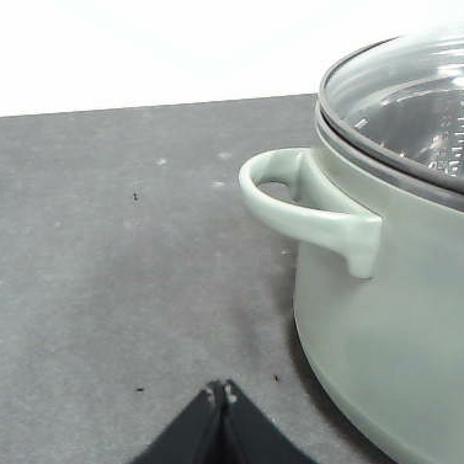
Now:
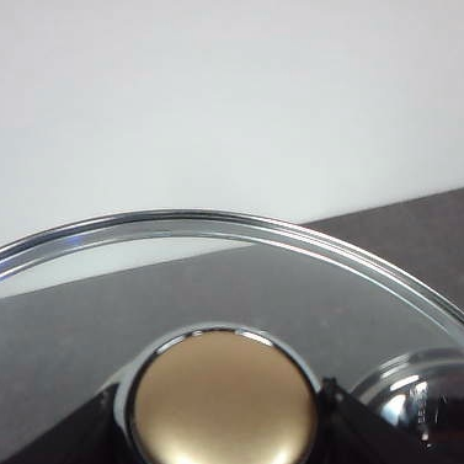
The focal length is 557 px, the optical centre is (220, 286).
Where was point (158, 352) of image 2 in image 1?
moved
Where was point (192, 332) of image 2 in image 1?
moved
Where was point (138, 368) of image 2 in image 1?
moved
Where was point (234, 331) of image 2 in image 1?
moved
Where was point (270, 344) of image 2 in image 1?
moved
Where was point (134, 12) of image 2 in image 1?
out of view
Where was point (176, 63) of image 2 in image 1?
out of view
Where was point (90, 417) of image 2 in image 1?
on the gripper
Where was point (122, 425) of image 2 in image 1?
on the gripper
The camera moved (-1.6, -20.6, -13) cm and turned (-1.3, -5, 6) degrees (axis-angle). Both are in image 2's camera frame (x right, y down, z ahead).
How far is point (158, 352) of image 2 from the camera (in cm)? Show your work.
Match in image 1: it moved, so can't triangulate
Estimated depth ≈ 11.4 cm
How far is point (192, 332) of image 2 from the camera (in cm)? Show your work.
Match in image 1: it moved, so can't triangulate
Estimated depth ≈ 11.7 cm
